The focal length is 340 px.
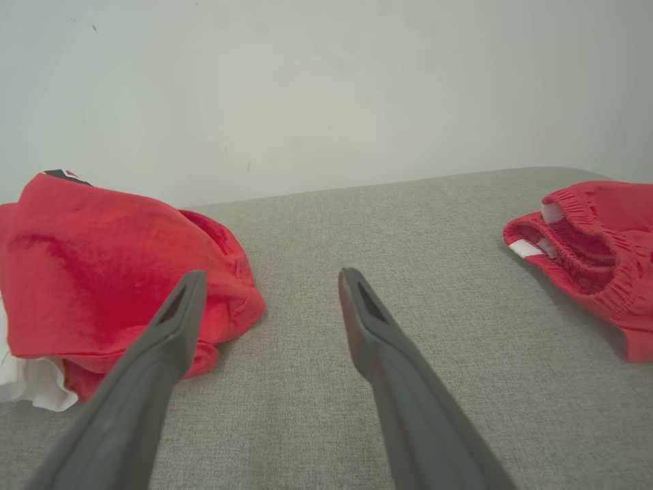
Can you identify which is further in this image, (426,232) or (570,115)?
(570,115)

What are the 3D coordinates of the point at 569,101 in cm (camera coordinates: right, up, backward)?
(37.3, 22.0, -55.7)

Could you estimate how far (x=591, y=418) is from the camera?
0.558 ft

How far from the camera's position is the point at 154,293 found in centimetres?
18.6

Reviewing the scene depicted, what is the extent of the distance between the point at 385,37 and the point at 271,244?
0.375 meters

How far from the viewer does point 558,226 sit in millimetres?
267

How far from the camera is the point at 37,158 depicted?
0.555m

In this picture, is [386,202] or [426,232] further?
[386,202]

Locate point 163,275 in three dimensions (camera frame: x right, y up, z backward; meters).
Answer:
(-0.099, -0.018, -0.190)

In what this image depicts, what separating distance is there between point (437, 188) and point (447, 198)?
0.035 m

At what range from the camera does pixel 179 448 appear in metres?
0.164

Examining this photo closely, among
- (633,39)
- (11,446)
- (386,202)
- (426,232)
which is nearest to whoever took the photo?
(11,446)

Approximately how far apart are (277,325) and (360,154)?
42.2cm

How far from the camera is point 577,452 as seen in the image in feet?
0.517

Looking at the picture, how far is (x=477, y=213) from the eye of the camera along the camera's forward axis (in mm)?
345

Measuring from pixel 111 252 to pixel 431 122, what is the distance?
0.525m

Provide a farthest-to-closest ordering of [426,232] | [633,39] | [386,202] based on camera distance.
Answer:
[633,39], [386,202], [426,232]

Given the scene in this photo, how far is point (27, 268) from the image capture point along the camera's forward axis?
0.153 metres

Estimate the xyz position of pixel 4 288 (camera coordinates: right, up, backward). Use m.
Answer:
(-0.168, -0.022, -0.148)

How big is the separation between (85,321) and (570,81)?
68.7 cm

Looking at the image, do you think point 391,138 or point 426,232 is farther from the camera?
point 391,138

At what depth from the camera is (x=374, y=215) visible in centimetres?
35.7

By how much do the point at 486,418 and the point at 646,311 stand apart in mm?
108
